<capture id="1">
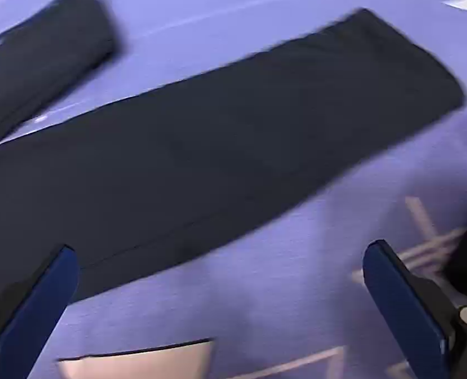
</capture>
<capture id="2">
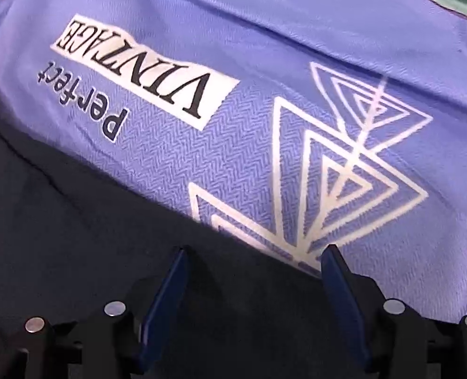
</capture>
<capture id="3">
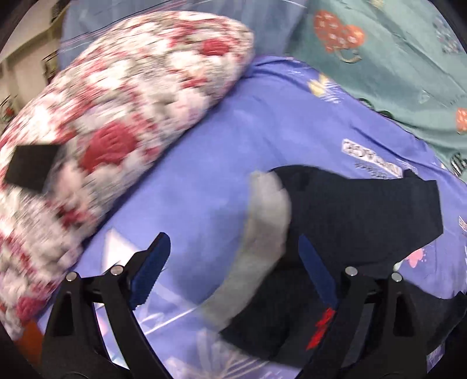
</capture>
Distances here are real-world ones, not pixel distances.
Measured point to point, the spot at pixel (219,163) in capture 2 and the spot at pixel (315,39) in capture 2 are 11 centimetres apart.
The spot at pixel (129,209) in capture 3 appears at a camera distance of 22 centimetres.
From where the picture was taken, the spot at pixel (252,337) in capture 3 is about 14 centimetres away.
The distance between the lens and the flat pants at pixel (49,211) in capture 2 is 14 centimetres.
